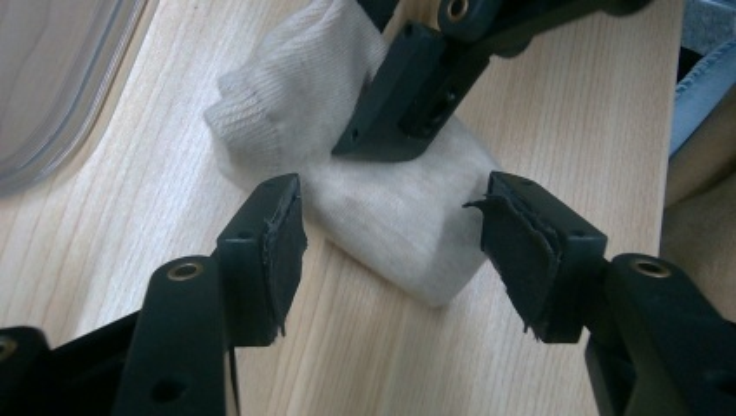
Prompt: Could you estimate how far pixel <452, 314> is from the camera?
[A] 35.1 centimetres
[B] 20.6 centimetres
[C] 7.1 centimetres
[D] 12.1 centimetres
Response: D

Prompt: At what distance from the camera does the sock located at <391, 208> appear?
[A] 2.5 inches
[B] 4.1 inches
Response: B

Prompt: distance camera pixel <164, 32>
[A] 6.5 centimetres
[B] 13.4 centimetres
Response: B

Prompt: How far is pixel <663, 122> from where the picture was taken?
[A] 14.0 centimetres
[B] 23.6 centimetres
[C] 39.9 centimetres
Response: A

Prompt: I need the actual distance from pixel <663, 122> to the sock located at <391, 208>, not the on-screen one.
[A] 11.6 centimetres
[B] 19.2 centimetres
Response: A

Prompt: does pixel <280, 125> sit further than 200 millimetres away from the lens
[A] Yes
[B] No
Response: B

